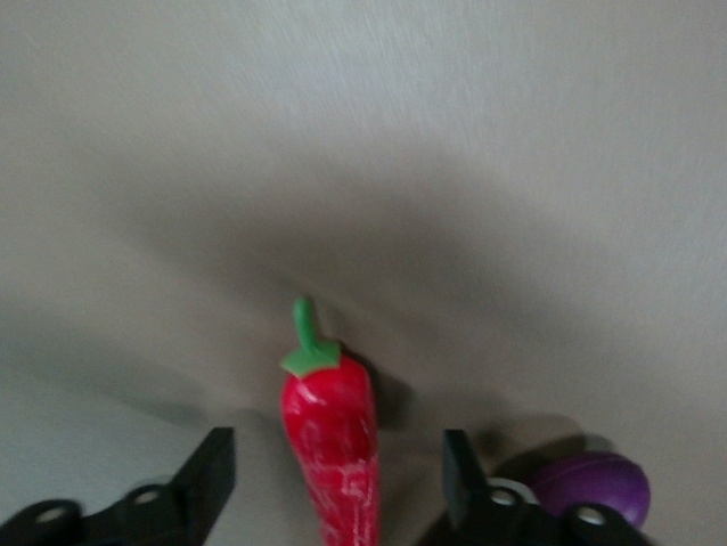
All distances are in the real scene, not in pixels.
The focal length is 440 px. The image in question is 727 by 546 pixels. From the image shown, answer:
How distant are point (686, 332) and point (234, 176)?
0.161 m

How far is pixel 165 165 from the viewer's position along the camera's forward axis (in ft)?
0.448

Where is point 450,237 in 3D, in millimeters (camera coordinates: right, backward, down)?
(28, -143, -11)

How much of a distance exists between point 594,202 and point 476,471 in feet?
0.294

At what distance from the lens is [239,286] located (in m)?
0.149

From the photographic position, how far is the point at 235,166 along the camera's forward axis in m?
0.137

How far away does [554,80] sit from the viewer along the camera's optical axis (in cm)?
12.8

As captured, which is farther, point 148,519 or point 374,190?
point 374,190

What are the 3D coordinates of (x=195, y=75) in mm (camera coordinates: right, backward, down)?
(-49, -129, -57)

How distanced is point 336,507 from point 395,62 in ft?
0.468

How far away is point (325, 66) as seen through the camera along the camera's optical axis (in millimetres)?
127

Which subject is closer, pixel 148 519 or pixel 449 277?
pixel 148 519

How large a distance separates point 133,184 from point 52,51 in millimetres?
41

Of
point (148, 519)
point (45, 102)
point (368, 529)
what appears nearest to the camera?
point (148, 519)

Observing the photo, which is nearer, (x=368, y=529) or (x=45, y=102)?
(x=45, y=102)

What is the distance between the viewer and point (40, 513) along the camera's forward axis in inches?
3.89

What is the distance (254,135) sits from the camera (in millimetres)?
134

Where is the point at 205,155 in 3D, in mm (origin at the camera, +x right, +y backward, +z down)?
(-48, -136, -36)

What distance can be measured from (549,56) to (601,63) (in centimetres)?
1.5

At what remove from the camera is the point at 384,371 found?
0.520ft

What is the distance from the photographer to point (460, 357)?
0.511 feet

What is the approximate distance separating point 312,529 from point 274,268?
11.4cm

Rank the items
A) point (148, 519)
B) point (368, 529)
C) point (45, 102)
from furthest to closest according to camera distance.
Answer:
1. point (368, 529)
2. point (45, 102)
3. point (148, 519)
